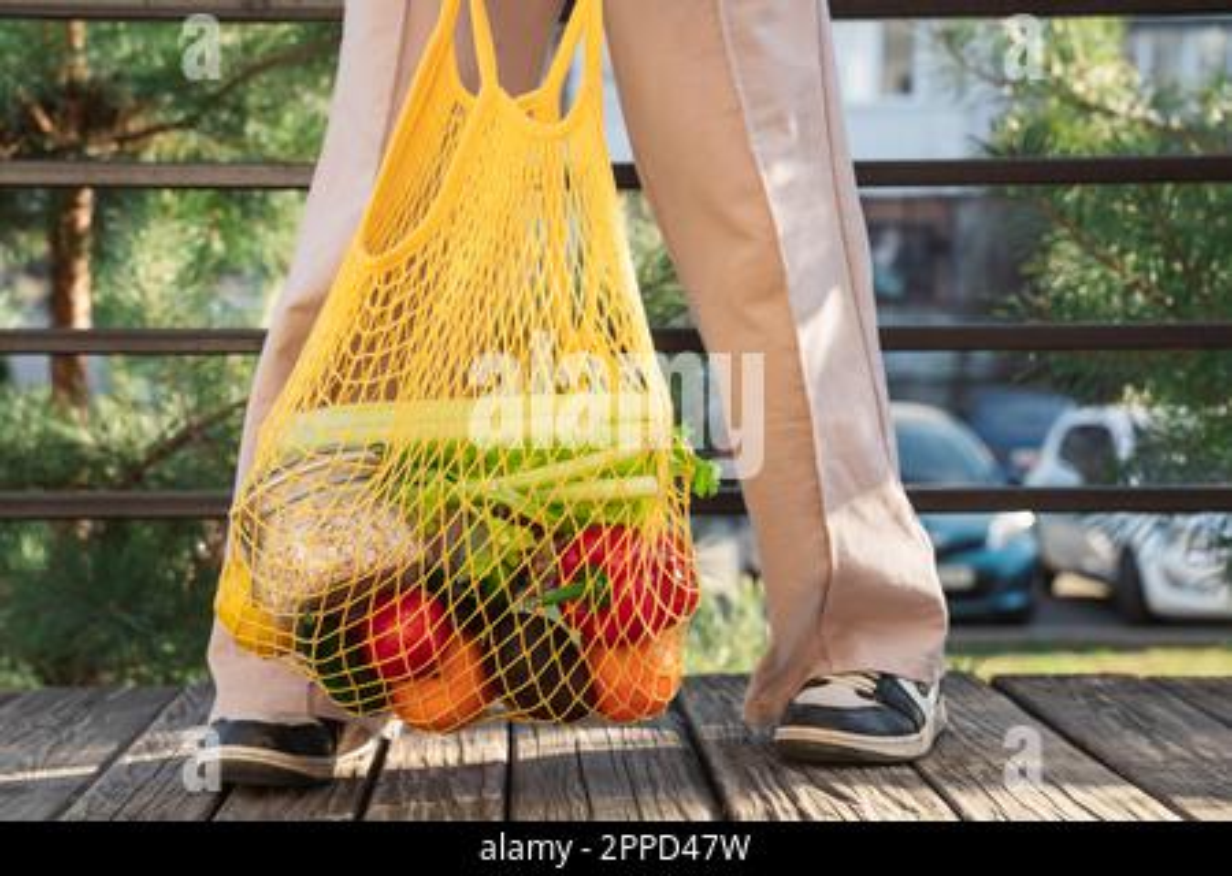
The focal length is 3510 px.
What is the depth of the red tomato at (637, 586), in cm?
291.5
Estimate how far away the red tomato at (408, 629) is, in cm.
290.5
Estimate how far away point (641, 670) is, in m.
2.951
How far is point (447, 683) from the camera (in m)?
2.929
